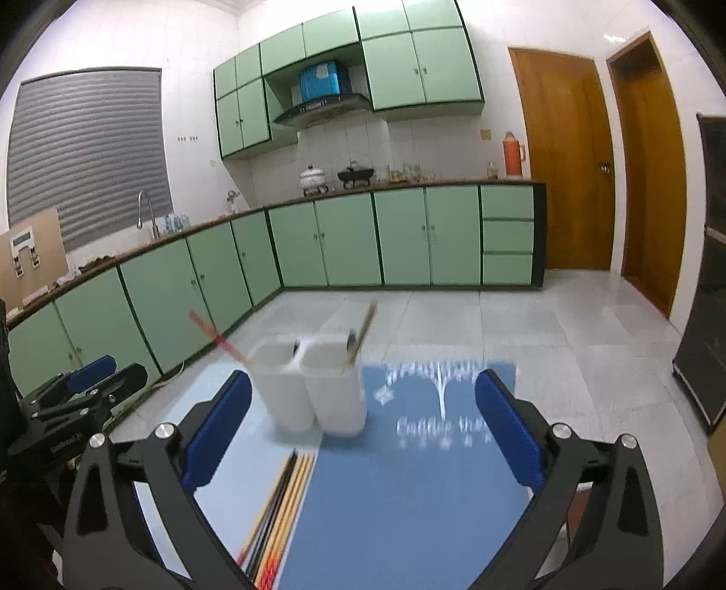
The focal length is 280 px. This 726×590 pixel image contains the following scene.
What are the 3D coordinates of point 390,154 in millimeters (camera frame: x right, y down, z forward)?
(224, -1229, 2171)

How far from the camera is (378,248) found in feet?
6.612

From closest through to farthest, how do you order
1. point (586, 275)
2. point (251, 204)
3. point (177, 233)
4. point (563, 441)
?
point (563, 441), point (177, 233), point (586, 275), point (251, 204)

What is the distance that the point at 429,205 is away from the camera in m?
1.756

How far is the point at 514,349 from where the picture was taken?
123.2 centimetres

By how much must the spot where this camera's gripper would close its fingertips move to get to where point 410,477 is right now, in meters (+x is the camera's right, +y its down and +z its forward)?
(0.054, 0.179, 0.149)

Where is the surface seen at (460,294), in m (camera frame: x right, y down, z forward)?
(0.687, -0.017, 1.905)

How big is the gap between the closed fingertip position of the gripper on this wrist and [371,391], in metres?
0.324

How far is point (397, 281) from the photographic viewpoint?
2079 millimetres

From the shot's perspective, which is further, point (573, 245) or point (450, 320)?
point (573, 245)

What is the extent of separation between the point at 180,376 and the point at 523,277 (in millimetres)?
2350

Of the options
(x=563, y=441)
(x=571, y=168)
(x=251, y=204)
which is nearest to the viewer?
(x=563, y=441)

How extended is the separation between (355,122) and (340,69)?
53.2 centimetres

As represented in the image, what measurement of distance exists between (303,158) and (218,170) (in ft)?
2.794

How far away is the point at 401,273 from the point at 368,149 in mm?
1163

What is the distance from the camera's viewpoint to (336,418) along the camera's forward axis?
13.46 inches

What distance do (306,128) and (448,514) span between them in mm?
2838

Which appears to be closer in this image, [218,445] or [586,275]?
[218,445]

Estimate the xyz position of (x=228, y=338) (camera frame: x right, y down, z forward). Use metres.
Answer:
(-0.944, 0.289, 1.757)

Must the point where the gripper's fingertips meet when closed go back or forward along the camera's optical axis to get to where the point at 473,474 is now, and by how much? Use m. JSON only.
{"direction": "forward", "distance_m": 0.134}

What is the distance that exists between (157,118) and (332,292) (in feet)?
7.195

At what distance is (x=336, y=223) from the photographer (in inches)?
80.00

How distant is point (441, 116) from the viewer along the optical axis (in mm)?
1894

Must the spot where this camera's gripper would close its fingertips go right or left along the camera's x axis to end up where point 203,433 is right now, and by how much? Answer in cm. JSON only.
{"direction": "left", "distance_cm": 5.0}

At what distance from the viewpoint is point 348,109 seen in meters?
1.942

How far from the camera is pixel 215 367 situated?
535 millimetres

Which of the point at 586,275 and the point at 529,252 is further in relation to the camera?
the point at 586,275
